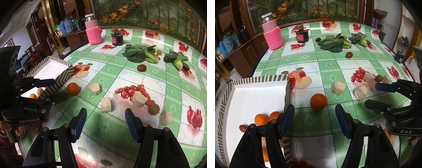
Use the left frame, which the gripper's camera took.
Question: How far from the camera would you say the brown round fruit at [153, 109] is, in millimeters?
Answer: About 124 mm.

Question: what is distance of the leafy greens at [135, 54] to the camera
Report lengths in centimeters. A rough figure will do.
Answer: It's 24 cm away.

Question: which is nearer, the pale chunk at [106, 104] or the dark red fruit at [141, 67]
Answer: It's the pale chunk.

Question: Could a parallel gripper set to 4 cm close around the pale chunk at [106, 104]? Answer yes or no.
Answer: Yes

